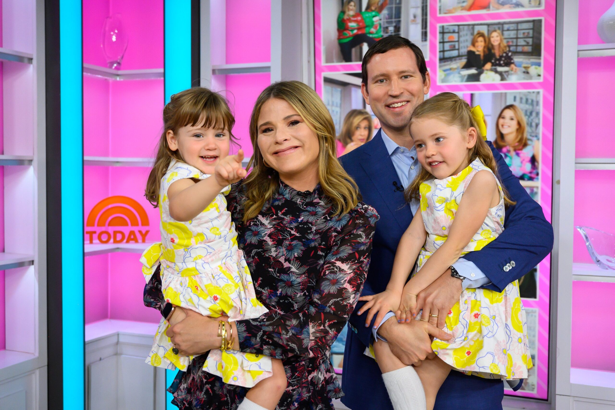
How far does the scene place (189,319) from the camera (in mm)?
1475

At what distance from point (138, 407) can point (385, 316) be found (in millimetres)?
2401

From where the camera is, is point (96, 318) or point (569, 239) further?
point (96, 318)

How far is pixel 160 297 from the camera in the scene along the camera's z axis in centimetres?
162

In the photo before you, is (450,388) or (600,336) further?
(600,336)

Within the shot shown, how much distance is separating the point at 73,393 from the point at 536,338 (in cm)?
282

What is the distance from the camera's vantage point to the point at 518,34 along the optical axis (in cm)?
311

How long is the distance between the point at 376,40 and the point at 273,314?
8.27ft

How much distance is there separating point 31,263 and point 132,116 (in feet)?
4.18

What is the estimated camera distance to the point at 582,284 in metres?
3.06

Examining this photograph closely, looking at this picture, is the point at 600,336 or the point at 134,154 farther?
the point at 134,154

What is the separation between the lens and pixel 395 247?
186cm

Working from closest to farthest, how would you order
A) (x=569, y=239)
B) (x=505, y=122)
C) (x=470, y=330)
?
(x=470, y=330) < (x=569, y=239) < (x=505, y=122)

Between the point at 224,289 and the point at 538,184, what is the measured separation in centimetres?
240

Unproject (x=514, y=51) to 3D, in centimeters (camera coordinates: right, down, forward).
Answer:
(130, -97, 313)

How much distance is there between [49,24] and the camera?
2.75 meters

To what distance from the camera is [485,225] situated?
5.63 feet

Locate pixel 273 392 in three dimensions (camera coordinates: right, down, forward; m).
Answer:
(-0.10, 0.55, 1.45)

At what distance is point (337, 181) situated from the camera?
1617 millimetres

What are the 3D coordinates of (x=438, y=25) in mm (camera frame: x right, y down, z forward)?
(867, -1186, 3287)

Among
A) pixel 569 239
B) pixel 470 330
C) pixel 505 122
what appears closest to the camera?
pixel 470 330

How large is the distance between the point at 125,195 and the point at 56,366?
48.8 inches

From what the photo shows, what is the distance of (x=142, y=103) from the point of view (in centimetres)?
358
